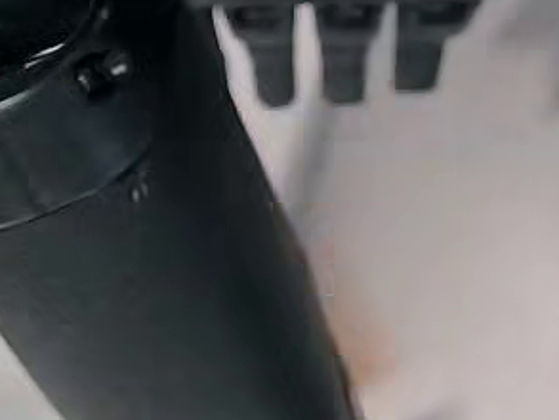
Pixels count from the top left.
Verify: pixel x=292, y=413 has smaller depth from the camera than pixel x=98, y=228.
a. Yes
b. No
b.
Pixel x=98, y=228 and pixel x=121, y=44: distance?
2.0 centimetres.
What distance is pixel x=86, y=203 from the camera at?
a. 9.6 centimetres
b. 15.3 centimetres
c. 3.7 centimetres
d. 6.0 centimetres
d.
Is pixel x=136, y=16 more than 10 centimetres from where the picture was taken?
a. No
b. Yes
a.
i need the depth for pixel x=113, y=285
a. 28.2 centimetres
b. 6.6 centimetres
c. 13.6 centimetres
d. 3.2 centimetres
b.
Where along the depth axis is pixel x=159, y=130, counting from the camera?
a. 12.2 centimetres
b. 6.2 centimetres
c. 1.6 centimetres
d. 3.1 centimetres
b.
